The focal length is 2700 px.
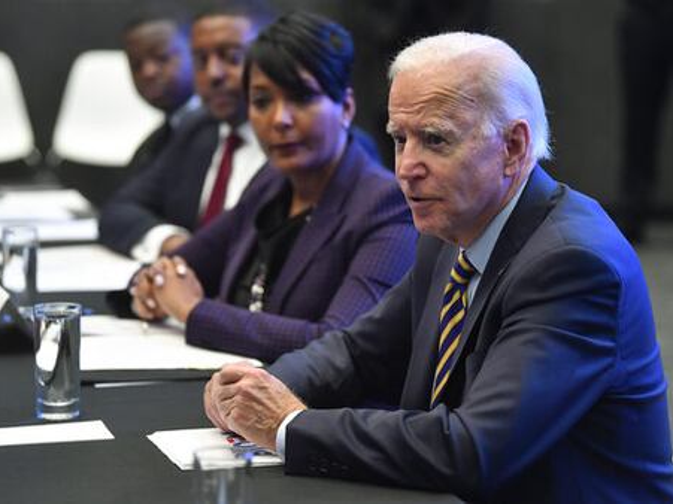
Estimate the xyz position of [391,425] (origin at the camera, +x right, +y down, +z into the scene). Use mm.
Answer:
(81, 256, 3974)

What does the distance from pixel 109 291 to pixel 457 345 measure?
248cm

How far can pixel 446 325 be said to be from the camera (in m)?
4.57

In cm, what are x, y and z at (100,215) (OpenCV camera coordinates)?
(-77, -12, 886)

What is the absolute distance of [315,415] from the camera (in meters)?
4.15

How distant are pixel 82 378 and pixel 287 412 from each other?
113 cm

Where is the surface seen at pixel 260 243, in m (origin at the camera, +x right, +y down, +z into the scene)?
(-0.19, -0.02, 6.66)

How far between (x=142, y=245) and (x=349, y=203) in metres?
2.20

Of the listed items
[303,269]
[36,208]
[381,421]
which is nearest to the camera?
[381,421]

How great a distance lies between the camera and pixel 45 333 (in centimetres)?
482

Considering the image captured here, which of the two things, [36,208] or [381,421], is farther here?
[36,208]

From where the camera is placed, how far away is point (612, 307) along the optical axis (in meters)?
4.01

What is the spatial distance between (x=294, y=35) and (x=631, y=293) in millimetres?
2374

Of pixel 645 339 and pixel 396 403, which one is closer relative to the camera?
pixel 645 339

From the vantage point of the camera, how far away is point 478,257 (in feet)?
14.8

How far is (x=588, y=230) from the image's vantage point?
13.7 ft

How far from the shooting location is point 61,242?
28.8 feet

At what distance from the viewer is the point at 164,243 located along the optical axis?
832 centimetres

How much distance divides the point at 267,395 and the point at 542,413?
2.05 ft

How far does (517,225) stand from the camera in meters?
4.34

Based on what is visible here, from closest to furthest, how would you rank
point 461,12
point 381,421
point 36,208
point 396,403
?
1. point 381,421
2. point 396,403
3. point 36,208
4. point 461,12

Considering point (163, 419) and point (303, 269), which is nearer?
point (163, 419)

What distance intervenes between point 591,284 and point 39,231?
5148 mm
